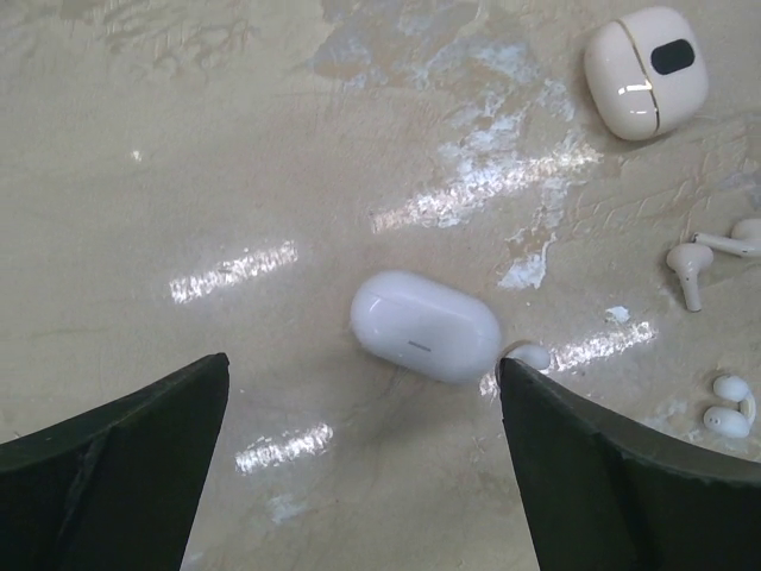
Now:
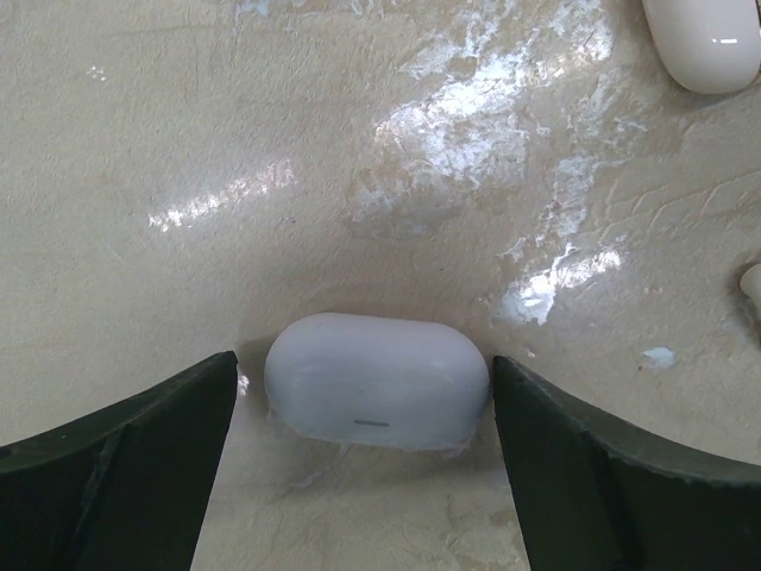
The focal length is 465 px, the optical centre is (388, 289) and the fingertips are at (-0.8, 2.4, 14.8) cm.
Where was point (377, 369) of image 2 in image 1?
[428, 303]
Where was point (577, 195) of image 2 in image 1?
[557, 202]
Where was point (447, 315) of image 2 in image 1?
[472, 280]
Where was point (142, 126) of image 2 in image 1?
[276, 150]
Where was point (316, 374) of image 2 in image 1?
[388, 303]
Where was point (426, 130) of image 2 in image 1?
[460, 158]
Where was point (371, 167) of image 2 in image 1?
[424, 180]
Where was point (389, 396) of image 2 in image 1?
[434, 323]
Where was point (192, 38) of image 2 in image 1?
[315, 99]
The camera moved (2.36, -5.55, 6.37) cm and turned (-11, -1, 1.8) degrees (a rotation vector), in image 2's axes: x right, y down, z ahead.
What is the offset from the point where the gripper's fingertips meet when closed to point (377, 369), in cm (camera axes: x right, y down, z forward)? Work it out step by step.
Match in image 1: (428, 303)
Lens distortion: small
Corrected for the turn = (428, 303) rotated by (11, 1, -1.8) degrees = (436, 212)
Parallax in y = 212 - 369 = -157 px
Pixels from centre = 212 - 289 = -77 px
Depth = (focal length * move down - pixels from centre * move ahead) / parallax = (465 * (-5.55) - (-77) * 6.37) / (-157) = (-2580.75 - (-490.49)) / (-157) = -2090.26 / (-157) = 13.3 cm
Right of the camera = (x - centre x) * depth / focal length = (377 - 388) * 13.3 / 465 = -0.3 cm
Down from the camera = (y - centre y) * depth / focal length = (369 - 289) * 13.3 / 465 = 2.3 cm
Offset = (right, down, depth) - fingertips = (-0.3, 2.3, 13.3) - (-0.8, 2.4, 14.8) = (0.5, -0.1, -1.5) cm
If I closed now, would that point be between the fingertips? maybe
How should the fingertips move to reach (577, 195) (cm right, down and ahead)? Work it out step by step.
Match in image 1: (557, 202)
Lens distortion: small
Corrected for the turn = (557, 202) rotated by (11, 1, -1.8) degrees = (572, 98)
Parallax in y = 98 - 195 = -97 px
Pixels from centre = 98 - 289 = -191 px
Depth = (focal length * move down - pixels from centre * move ahead) / parallax = (465 * (-5.55) - (-191) * 6.37) / (-97) = (-2580.75 - (-1216.67)) / (-97) = -1364.08 / (-97) = 14.1 cm
Right of the camera = (x - centre x) * depth / focal length = (577 - 388) * 14.1 / 465 = 5.7 cm
Down from the camera = (y - centre y) * depth / focal length = (195 - 289) * 14.1 / 465 = -2.9 cm
Offset = (right, down, depth) - fingertips = (5.7, -2.9, 14.1) - (-0.8, 2.4, 14.8) = (6.5, -5.3, -0.7) cm
If I closed now, would that point be between the fingertips? no
